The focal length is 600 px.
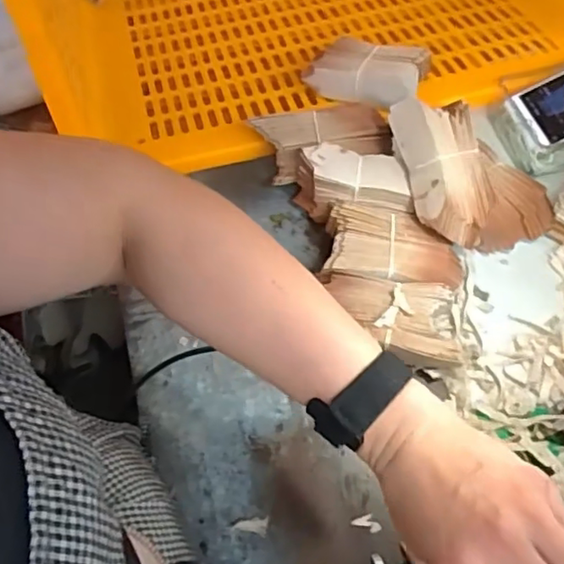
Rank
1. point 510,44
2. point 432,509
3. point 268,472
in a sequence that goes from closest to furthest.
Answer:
point 432,509, point 268,472, point 510,44

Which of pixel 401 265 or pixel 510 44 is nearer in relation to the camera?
pixel 401 265

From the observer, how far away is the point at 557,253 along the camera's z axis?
56.2 centimetres

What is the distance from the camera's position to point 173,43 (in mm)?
755

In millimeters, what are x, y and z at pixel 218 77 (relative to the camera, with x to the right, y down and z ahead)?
(-72, -235, 692)

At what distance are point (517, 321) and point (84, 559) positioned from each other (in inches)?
16.59

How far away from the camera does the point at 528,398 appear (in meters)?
0.501

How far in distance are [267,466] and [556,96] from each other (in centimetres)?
45.7

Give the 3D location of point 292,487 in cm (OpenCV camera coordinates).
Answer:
(0.8, 16.1, 47.3)

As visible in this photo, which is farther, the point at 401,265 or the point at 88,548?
the point at 401,265

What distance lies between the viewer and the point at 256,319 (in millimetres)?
326

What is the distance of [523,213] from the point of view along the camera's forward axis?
0.546 metres

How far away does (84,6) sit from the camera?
80.8cm

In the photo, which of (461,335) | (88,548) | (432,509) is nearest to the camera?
(88,548)

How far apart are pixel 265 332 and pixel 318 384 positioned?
0.040 metres

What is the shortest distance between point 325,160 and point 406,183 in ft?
0.245

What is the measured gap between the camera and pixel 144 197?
316 mm

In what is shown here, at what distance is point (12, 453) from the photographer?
212 mm

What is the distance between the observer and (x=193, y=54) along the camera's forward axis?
718 mm

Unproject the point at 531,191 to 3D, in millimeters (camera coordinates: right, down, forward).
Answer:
(226, -82, 547)

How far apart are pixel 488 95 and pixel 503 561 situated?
0.511 metres

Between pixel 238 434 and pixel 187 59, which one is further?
pixel 187 59

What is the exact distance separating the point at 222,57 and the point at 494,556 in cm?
61.6
